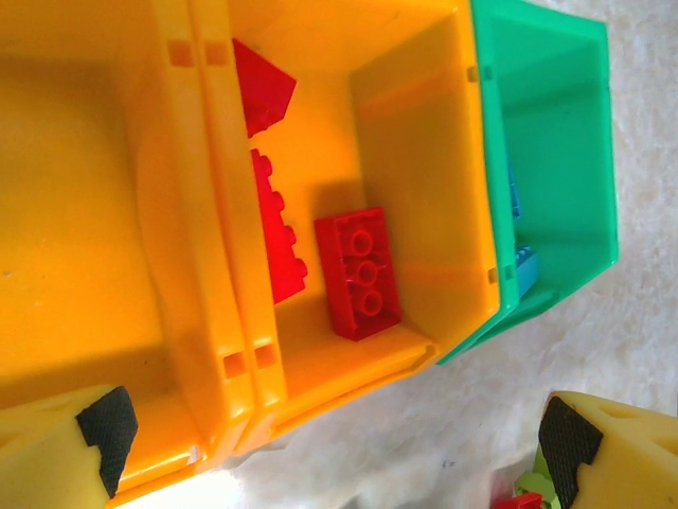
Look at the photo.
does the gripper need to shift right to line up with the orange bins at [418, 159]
Yes
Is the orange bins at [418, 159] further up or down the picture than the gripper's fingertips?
Up
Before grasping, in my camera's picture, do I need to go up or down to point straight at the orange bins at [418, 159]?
up
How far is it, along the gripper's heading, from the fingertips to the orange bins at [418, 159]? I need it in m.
0.134
